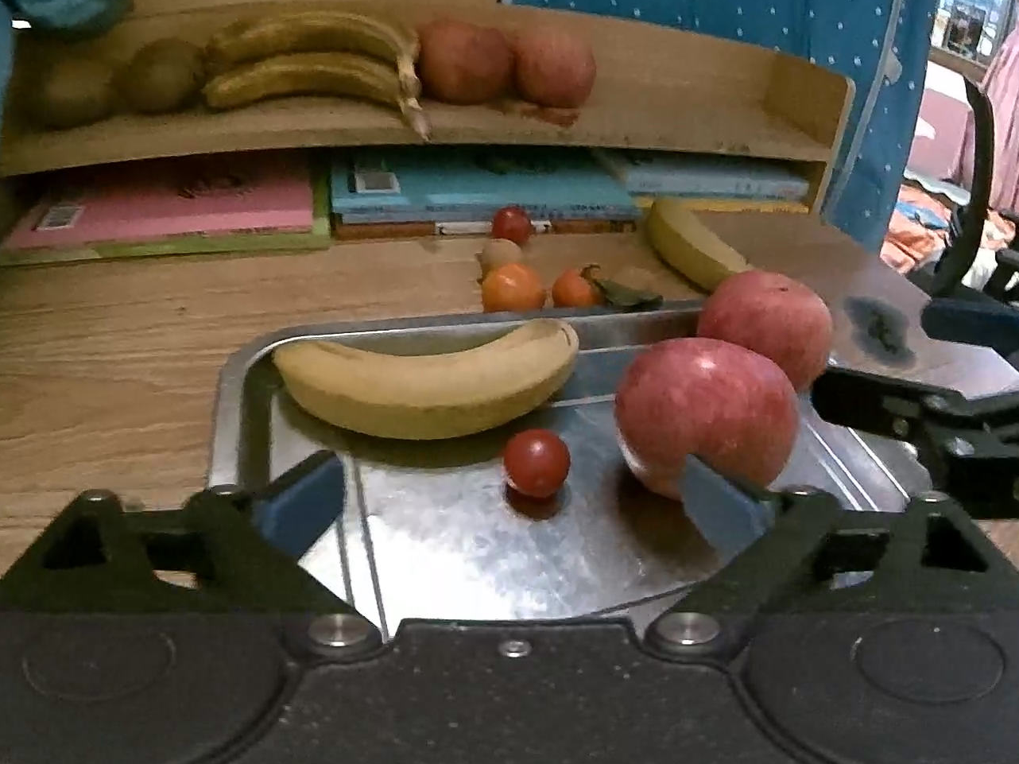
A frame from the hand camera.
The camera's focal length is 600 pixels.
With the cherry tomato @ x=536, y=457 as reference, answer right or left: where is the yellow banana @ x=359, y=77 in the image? left
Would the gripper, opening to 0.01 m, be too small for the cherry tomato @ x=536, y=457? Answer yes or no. yes
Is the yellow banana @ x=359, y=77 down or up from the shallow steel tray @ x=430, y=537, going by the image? up
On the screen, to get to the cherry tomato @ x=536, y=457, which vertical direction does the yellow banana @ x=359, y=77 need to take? down
